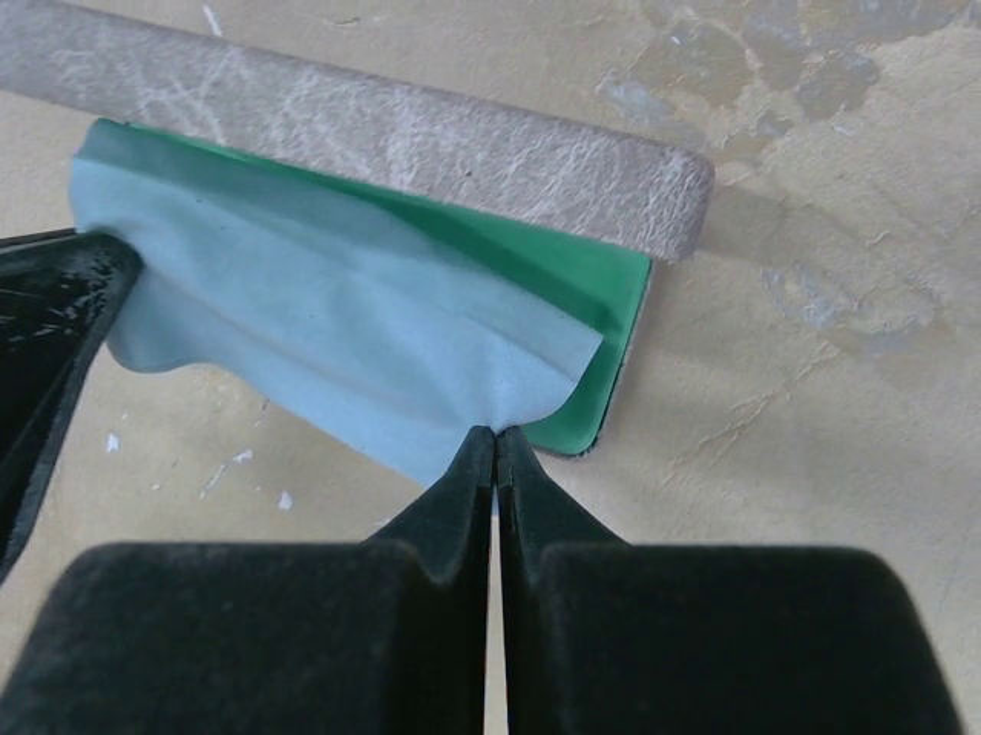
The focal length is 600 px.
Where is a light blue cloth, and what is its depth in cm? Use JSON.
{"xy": [281, 279], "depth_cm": 14.6}
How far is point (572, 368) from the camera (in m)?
0.144
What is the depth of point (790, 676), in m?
0.030
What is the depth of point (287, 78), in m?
0.096
